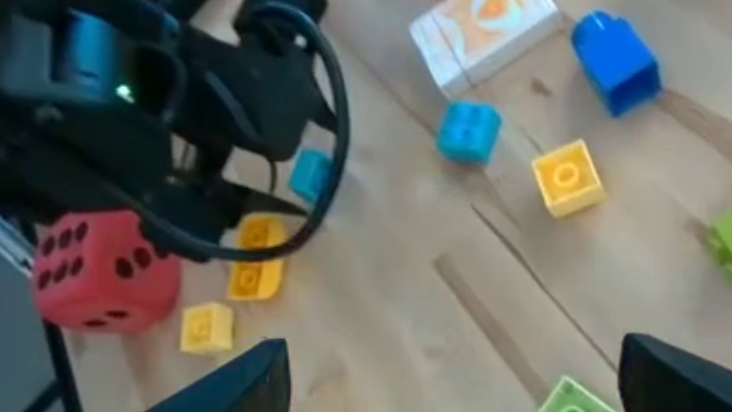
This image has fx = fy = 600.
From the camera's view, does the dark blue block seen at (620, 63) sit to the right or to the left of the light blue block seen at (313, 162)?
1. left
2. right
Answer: 2
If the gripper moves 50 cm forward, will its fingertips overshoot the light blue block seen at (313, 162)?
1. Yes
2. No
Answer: 1
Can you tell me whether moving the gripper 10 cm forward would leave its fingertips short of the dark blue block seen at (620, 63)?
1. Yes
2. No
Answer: 1
